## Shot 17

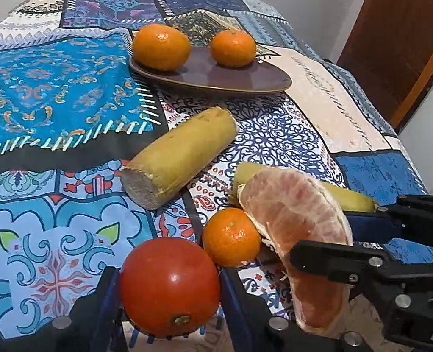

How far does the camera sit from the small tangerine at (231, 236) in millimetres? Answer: 146 millimetres.
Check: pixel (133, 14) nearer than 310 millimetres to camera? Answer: No
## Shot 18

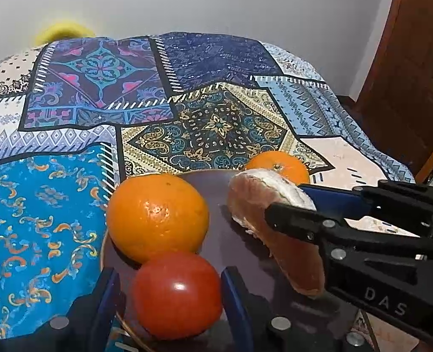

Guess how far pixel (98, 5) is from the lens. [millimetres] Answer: Approximately 846 millimetres.
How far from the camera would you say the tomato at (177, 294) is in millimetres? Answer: It's about 108 millimetres away.
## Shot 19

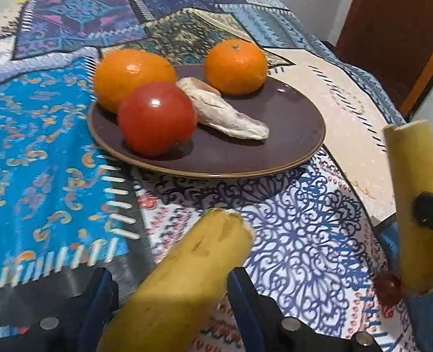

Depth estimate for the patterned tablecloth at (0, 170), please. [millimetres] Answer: 143 millimetres or so.
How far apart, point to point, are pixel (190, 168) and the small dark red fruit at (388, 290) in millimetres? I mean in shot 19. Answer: I get 171 millimetres.
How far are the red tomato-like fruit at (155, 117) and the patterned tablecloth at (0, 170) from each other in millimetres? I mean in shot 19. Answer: About 124 millimetres, straight-line.
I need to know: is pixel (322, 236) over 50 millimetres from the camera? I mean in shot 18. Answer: Yes
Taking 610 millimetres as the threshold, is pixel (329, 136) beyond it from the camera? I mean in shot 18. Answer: No
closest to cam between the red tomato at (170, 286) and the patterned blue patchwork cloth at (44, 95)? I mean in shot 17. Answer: the red tomato
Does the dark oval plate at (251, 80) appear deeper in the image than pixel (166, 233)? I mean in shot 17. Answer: Yes
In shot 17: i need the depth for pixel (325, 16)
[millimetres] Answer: Looks like 1659 millimetres.
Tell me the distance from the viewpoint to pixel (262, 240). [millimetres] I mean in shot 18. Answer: Its depth is about 172 millimetres.
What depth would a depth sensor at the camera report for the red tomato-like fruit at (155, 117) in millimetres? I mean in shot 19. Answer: It's 145 millimetres away.
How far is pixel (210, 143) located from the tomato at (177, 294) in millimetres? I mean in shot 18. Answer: About 199 millimetres, straight-line.
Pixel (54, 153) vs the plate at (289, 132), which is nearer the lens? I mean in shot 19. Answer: It looks like pixel (54, 153) is nearer.
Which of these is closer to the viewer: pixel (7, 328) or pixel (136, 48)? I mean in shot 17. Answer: Pixel (7, 328) is closest.
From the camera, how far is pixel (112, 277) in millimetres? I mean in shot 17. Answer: Depth: 96 millimetres.
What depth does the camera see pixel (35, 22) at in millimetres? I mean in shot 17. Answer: About 318 millimetres from the camera.
